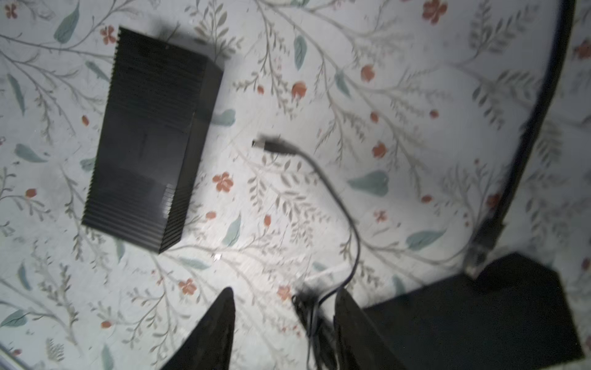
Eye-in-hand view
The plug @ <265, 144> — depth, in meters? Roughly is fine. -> Roughly 0.17m from the viewpoint.
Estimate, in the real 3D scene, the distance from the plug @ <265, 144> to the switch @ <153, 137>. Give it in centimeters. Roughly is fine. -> About 8cm, straight-line.
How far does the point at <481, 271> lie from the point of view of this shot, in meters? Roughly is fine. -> 0.16m from the camera.
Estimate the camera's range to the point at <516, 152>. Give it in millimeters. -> Its depth is about 156mm.
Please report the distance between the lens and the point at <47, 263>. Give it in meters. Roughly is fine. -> It's roughly 0.20m from the lens.
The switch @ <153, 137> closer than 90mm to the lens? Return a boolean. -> False
